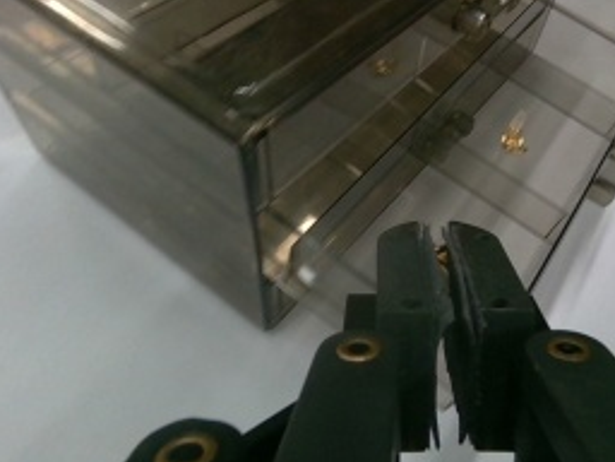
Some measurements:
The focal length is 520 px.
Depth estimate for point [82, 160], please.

206 mm

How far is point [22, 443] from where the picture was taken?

180 mm

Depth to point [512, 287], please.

79 mm

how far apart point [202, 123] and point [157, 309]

104 mm

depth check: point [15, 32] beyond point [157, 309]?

No

